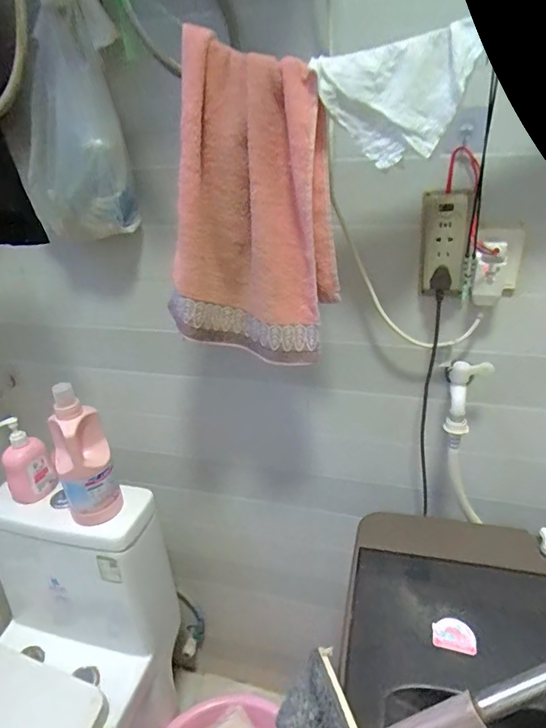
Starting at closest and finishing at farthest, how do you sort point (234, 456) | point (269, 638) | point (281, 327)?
1. point (281, 327)
2. point (234, 456)
3. point (269, 638)

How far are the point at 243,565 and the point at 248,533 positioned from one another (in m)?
0.122

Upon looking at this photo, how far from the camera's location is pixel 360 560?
26.50 inches

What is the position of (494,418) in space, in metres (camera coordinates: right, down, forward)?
(0.379, 0.093, 0.794)

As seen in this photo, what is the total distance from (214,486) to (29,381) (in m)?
0.487

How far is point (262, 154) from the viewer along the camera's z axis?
572 millimetres

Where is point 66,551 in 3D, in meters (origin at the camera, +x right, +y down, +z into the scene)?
(-0.492, 0.445, 1.103)

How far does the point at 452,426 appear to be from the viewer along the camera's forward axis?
72.9cm

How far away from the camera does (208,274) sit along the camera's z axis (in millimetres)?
656

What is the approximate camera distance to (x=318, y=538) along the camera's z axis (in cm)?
105.3

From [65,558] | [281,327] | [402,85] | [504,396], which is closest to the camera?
[402,85]

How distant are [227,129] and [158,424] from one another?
658mm

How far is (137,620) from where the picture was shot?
1.100 metres

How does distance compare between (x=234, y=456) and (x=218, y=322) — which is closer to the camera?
(x=218, y=322)

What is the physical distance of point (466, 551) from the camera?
25.91 inches

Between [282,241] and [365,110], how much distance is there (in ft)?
0.590

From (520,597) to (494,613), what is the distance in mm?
39

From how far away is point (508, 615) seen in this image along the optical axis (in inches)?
23.85

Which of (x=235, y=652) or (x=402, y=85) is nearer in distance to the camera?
(x=402, y=85)

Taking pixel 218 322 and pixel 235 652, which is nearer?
pixel 218 322

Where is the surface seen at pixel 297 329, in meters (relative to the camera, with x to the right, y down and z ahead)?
(0.035, -0.050, 0.667)

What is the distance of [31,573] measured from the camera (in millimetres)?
1125

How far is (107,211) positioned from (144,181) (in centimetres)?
8.1
